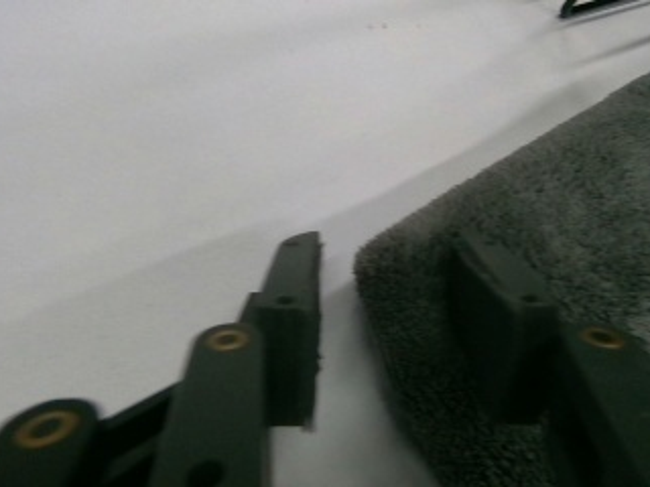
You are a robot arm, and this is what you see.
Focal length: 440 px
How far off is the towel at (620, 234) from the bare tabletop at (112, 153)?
0.129 meters
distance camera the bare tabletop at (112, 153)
0.119 meters
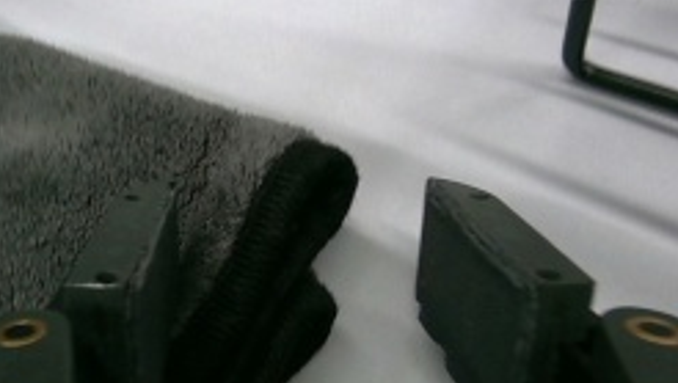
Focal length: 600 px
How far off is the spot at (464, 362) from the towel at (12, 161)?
0.089 meters
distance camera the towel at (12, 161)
0.109 meters
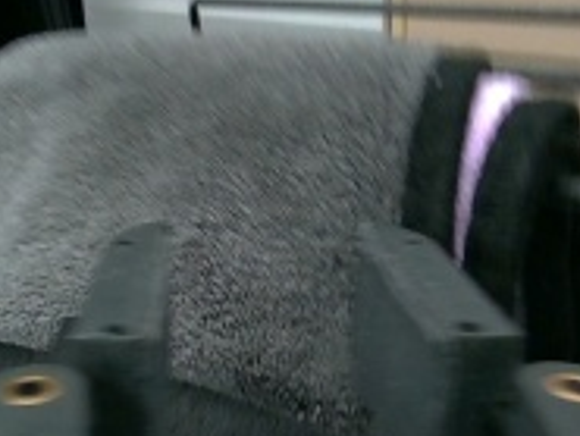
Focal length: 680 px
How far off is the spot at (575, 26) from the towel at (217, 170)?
1.304 meters
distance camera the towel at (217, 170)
0.150 meters
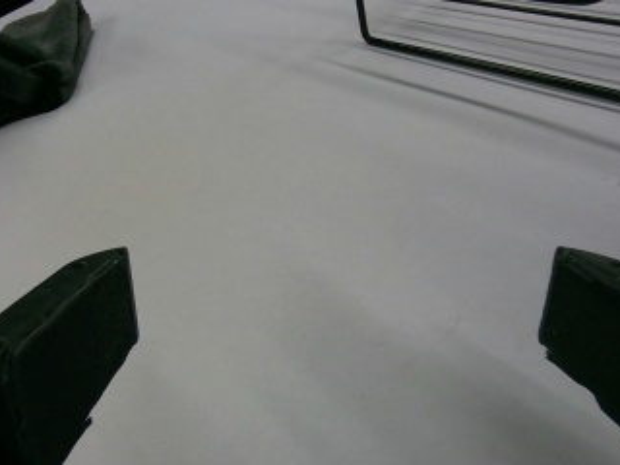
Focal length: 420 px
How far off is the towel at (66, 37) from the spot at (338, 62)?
0.241 meters
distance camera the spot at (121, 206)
0.213 meters
